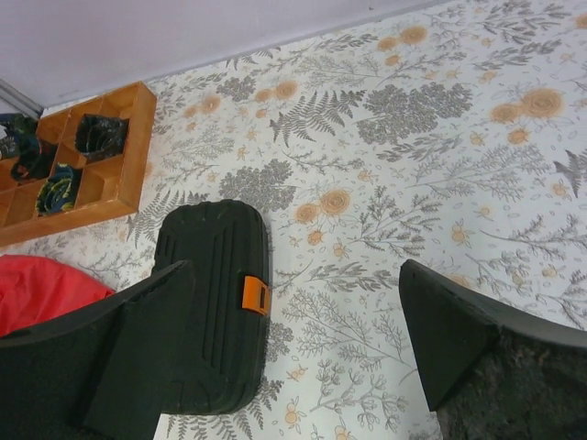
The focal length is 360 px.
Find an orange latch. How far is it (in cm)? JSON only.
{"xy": [255, 295], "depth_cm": 40.4}
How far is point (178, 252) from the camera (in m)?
0.44
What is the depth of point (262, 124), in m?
0.58
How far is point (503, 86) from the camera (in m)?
0.46
